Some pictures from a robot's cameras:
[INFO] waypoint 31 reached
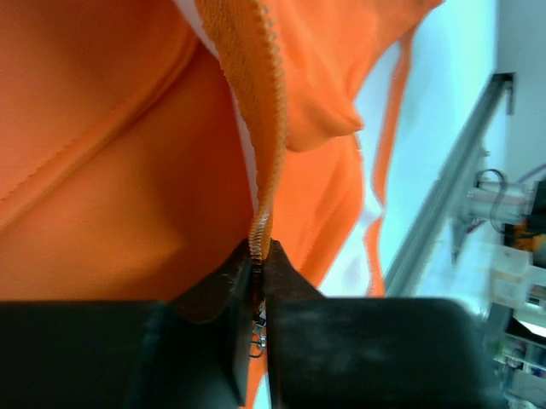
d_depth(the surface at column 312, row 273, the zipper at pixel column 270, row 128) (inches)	2.7
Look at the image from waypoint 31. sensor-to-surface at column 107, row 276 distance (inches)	4.6
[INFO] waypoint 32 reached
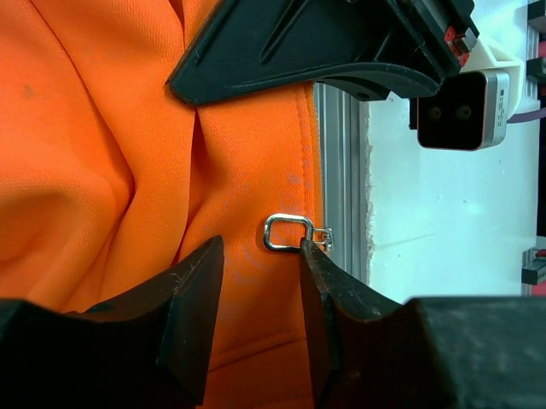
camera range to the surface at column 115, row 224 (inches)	5.2
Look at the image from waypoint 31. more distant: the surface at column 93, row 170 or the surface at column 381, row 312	surface at column 93, row 170
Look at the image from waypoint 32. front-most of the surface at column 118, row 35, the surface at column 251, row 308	surface at column 118, row 35
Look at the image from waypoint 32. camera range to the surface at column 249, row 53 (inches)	4.9
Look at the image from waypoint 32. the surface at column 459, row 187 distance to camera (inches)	19.0
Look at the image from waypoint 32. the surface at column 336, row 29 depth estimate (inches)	5.4
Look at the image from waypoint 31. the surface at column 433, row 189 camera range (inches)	17.5
